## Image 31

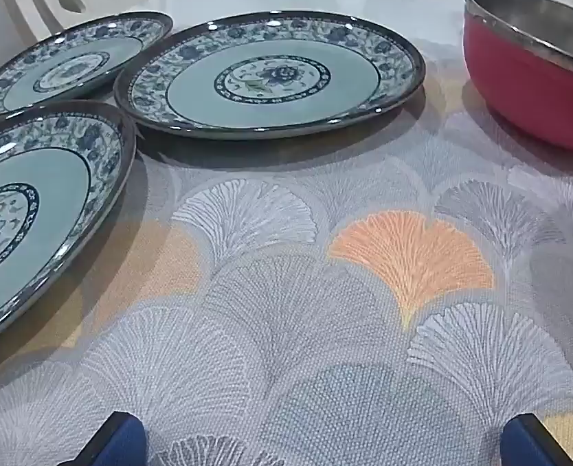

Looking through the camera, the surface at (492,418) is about 10.1 cm away.
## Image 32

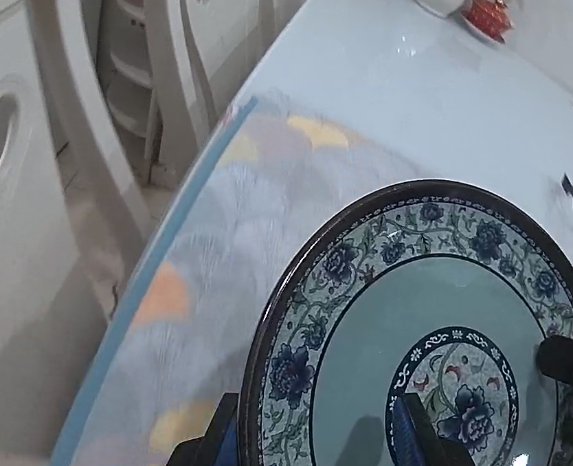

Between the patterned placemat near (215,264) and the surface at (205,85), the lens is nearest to the patterned placemat near (215,264).
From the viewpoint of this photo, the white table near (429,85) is 51.5 cm away.
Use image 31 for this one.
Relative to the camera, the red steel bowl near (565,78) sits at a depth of 14.5 cm.
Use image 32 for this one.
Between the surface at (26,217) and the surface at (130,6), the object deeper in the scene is the surface at (130,6).
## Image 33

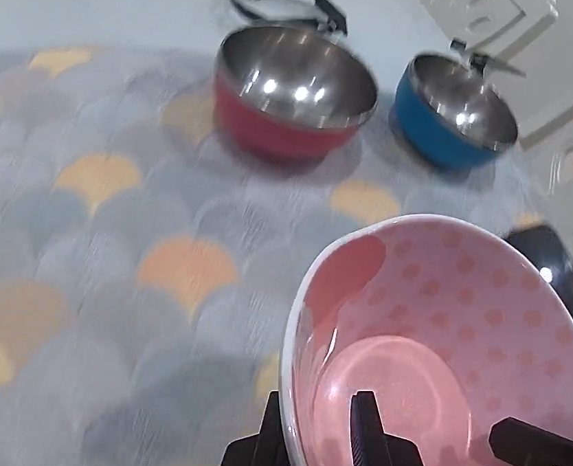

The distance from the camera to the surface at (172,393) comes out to 20.0 cm.
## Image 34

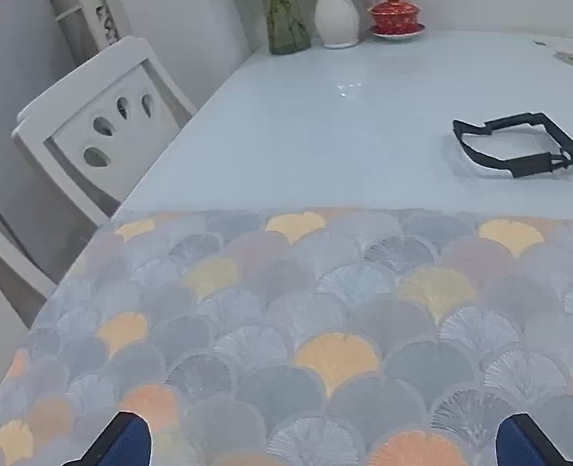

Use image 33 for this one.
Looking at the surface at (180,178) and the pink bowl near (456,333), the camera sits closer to the pink bowl near (456,333).
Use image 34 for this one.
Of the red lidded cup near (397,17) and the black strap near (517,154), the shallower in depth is the black strap.
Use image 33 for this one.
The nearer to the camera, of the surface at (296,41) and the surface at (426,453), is the surface at (426,453).
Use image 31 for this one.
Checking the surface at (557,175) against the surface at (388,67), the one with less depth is the surface at (557,175).
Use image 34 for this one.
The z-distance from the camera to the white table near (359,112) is 56.2 cm.
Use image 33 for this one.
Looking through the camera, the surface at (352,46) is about 46.9 cm away.
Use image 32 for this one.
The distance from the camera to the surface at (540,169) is 51.0 cm.
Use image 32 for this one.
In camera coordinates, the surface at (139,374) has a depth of 19.4 cm.
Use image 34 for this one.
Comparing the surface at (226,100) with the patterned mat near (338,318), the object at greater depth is the surface at (226,100).
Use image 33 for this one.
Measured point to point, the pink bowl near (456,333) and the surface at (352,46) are 39.7 cm apart.
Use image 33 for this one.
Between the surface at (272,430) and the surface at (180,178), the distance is 21.3 cm.
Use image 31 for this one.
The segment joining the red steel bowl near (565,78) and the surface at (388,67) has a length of 11.2 cm.
